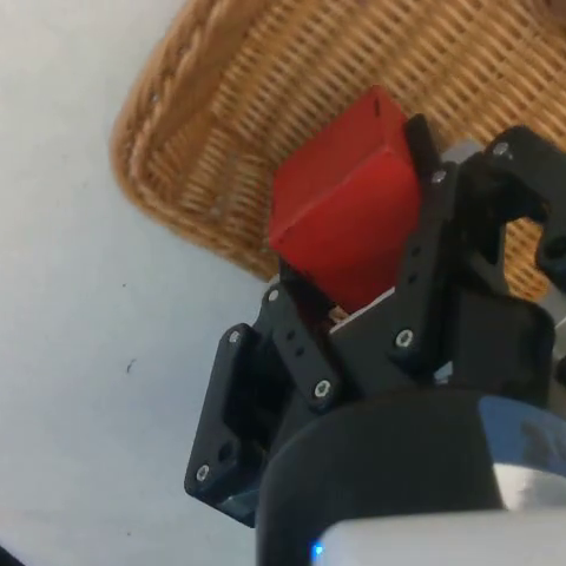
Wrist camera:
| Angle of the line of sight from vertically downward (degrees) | 41 |
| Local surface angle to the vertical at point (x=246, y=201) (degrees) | 16 |
